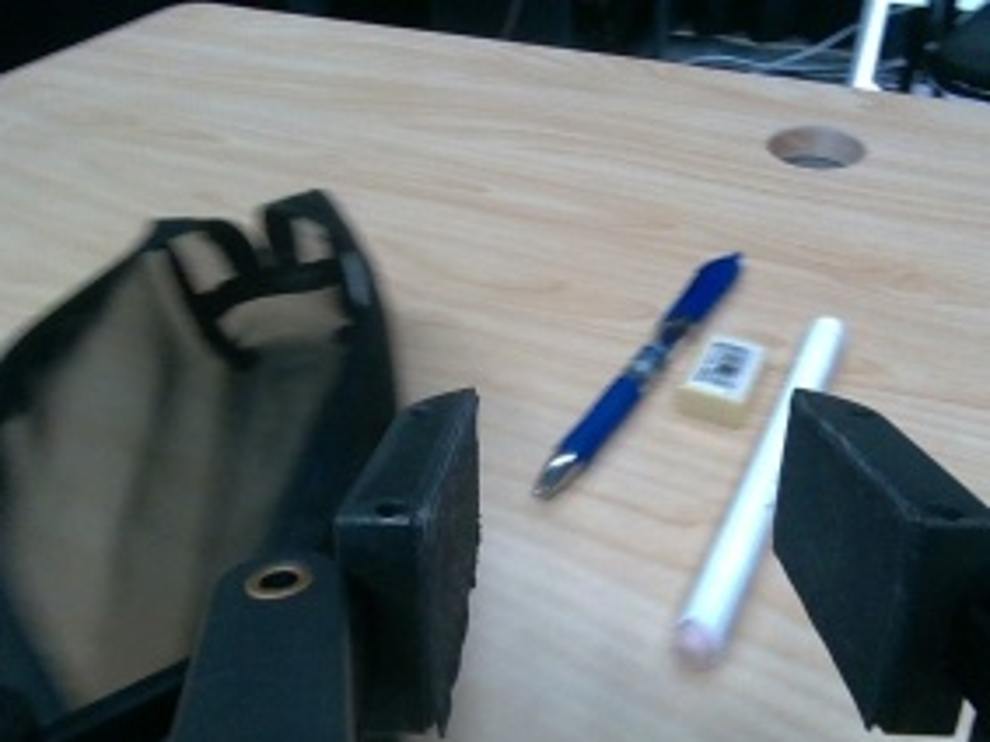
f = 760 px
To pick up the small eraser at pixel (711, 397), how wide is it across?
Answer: Best guess: 1.8 cm.
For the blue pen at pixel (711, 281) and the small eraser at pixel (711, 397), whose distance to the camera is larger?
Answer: The blue pen is further.
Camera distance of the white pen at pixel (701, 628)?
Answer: Its depth is about 19.2 cm.
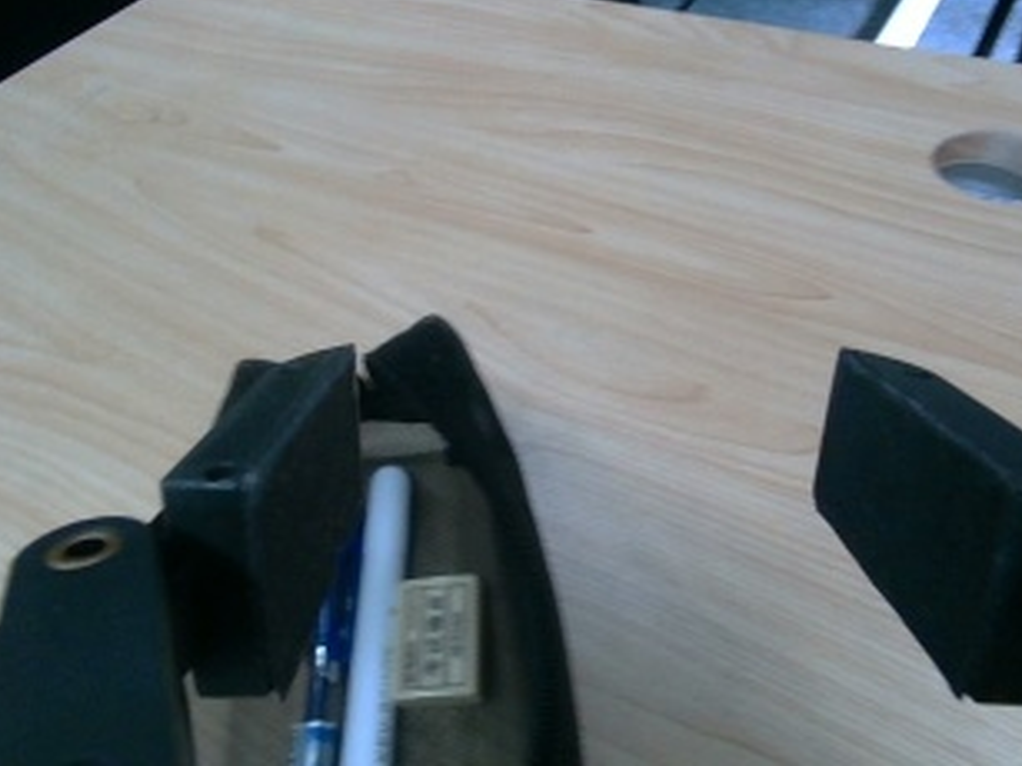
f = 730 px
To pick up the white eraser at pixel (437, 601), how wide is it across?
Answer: Best guess: 2.3 cm.
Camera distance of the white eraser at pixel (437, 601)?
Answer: Its depth is about 20.9 cm.
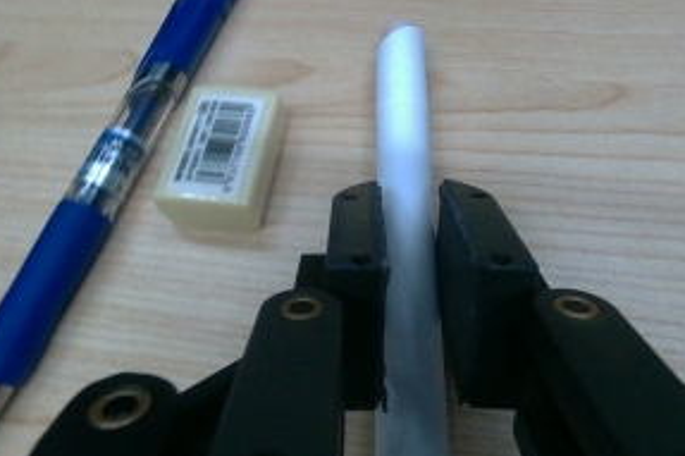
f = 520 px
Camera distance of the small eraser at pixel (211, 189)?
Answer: Its depth is about 11.1 cm.
